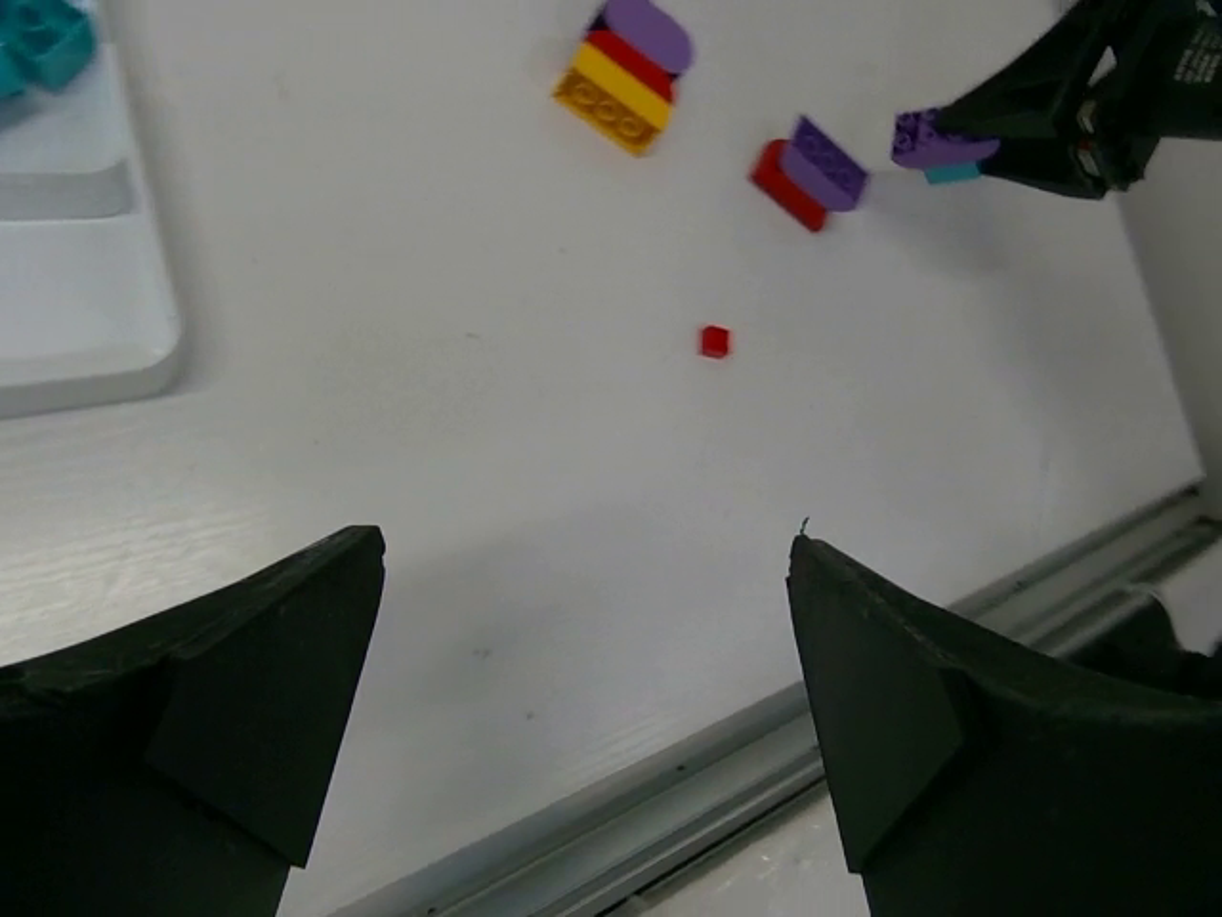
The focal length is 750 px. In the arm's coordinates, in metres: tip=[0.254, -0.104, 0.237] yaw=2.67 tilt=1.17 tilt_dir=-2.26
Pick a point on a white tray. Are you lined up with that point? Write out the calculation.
White tray: at (90, 325)
Going straight down, the gripper lands at: (373, 603)
Offset right in the image: about -0.126 m
Offset up in the image: about 0.109 m
Image right, in the arm's axes = (cos(yaw), sin(yaw)) = (cos(2.67), sin(2.67)) = (-0.891, 0.454)
Image up, in the arm's axes = (-sin(yaw), cos(yaw)) = (-0.454, -0.891)
Move = offset right * image right + offset up * image up = -0.126 * (-0.891, 0.454) + 0.109 * (-0.454, -0.891) = (0.063, -0.154) m
Target = tip + move = (0.254, -0.104) + (0.063, -0.154) = (0.317, -0.258) m
Distance to move = sqrt(0.063^2 + (-0.154)^2) = 0.166 m
Lined up (within 0.02 m)? 0.166 >= 0.02, so no
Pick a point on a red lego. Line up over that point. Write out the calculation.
Red lego: at (770, 180)
Going straight down, the gripper lands at: (373, 603)
Offset right in the image: about 0.223 m
Offset up in the image: about 0.276 m
Image right, in the arm's axes = (cos(yaw), sin(yaw)) = (cos(2.67), sin(2.67)) = (-0.891, 0.454)
Image up, in the arm's axes = (-sin(yaw), cos(yaw)) = (-0.454, -0.891)
Move = offset right * image right + offset up * image up = 0.223 * (-0.891, 0.454) + 0.276 * (-0.454, -0.891) = (-0.324, -0.145) m
Target = tip + move = (0.254, -0.104) + (-0.324, -0.145) = (-0.070, -0.249) m
Distance to move = sqrt((-0.324)^2 + (-0.145)^2) = 0.355 m
Lined up already (within 0.02 m)? 0.355 >= 0.02, so no
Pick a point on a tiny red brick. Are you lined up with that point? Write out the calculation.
Tiny red brick: at (715, 339)
Going straight down, the gripper lands at: (373, 603)
Offset right in the image: about 0.182 m
Offset up in the image: about 0.160 m
Image right, in the arm's axes = (cos(yaw), sin(yaw)) = (cos(2.67), sin(2.67)) = (-0.891, 0.454)
Image up, in the arm's axes = (-sin(yaw), cos(yaw)) = (-0.454, -0.891)
Move = offset right * image right + offset up * image up = 0.182 * (-0.891, 0.454) + 0.160 * (-0.454, -0.891) = (-0.235, -0.060) m
Target = tip + move = (0.254, -0.104) + (-0.235, -0.060) = (0.019, -0.164) m
Distance to move = sqrt((-0.235)^2 + (-0.060)^2) = 0.243 m
Lined up (within 0.02 m)? 0.243 >= 0.02, so no
